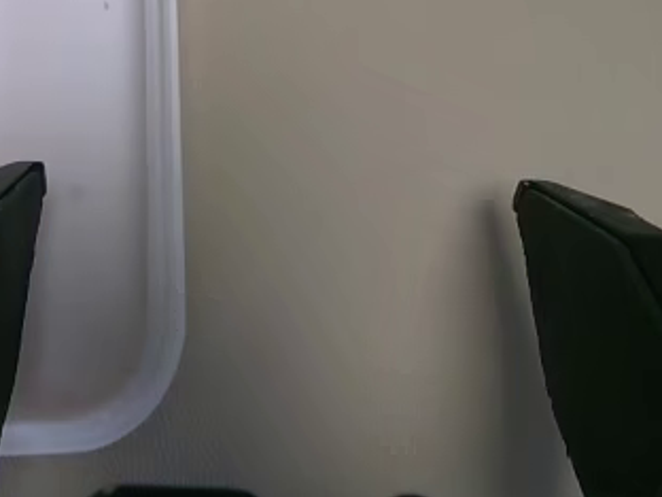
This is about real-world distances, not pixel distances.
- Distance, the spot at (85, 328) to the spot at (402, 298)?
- 5 centimetres
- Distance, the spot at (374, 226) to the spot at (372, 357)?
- 2 centimetres
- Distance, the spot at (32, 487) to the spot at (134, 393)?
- 2 centimetres
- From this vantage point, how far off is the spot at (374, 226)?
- The spot at (374, 226) sits about 13 centimetres away.
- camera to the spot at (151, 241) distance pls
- Its depth is about 13 centimetres.
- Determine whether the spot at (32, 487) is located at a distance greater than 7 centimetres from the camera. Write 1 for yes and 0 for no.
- 1
